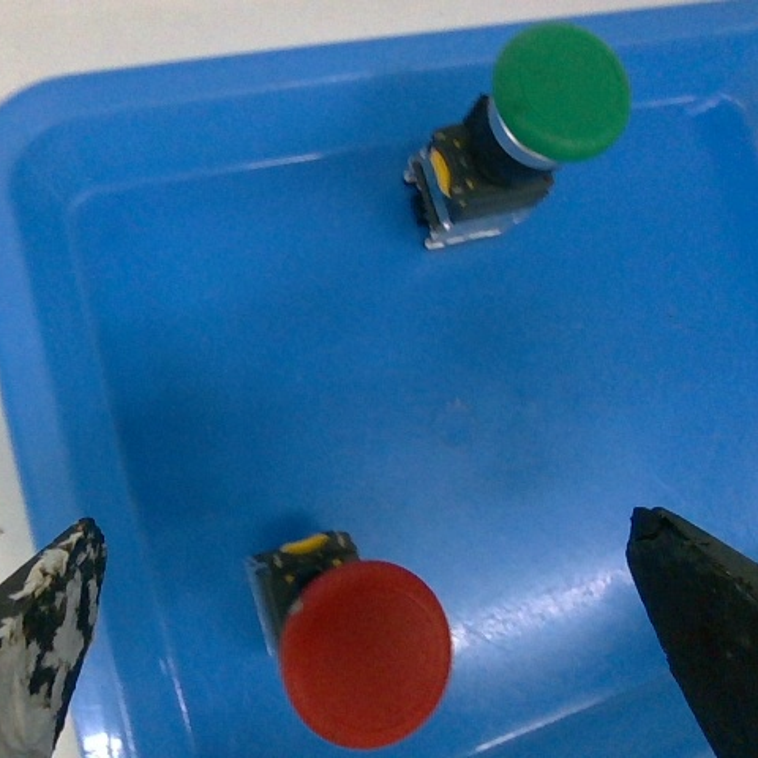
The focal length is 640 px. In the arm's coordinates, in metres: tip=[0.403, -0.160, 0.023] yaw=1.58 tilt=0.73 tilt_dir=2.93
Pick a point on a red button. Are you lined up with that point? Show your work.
Red button: pixel (365, 651)
Going straight down, the gripper lands at: (282, 523)
Error right in the picture ~ 0.009 m
Error up in the picture ~ -0.026 m
Picture right, in the arm's axes = (cos(yaw), sin(yaw)) = (cos(1.58), sin(1.58)) = (-0.009, 1.000)
Picture up, in the arm's axes = (-sin(yaw), cos(yaw)) = (-1.000, -0.009)
Move = error right * picture right + error up * picture up = 0.009 * (-0.009, 1.000) + (-0.026) * (-1.000, -0.009) = (0.026, 0.009) m
New position = tip + move = (0.403, -0.160) + (0.026, 0.009) = (0.429, -0.151) m
Distance to move = sqrt(0.026**2 + 0.009**2) = 0.028 m
Lined up (within 0.02 m)? 0.028 >= 0.02, so no
